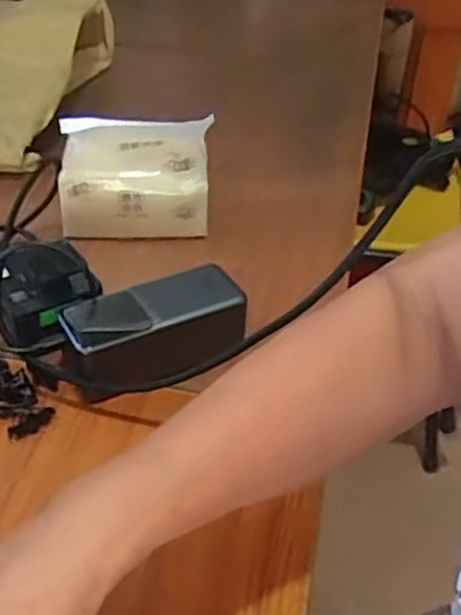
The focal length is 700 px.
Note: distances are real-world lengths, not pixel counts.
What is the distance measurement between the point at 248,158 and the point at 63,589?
1.855 feet

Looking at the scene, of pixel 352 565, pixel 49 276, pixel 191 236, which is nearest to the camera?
pixel 49 276

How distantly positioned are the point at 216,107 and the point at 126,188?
701mm

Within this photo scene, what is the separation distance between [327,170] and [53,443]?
43.9 cm

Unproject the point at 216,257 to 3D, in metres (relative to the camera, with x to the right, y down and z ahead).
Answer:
(-0.015, -0.045, 0.641)

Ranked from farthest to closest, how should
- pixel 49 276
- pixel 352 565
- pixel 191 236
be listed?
pixel 352 565, pixel 191 236, pixel 49 276

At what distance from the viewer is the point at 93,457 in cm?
44.7

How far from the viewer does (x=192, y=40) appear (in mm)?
1250

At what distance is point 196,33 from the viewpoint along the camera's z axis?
1291 millimetres

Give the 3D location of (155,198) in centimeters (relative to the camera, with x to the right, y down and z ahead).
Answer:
(-6.9, -9.7, 62.1)

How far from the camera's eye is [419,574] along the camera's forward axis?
2.882ft

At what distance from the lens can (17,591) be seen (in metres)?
0.263

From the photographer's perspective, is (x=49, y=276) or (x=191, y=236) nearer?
(x=49, y=276)

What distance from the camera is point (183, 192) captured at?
0.622 m

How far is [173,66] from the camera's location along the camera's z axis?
47.56 inches

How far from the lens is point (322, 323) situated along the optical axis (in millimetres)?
358

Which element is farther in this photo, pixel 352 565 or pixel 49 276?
pixel 352 565

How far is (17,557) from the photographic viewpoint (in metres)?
0.273

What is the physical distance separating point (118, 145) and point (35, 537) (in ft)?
1.382

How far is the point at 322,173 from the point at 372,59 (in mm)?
726

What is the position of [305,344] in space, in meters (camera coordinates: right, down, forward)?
(0.035, 0.018, 0.348)

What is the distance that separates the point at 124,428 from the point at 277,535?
0.403 ft
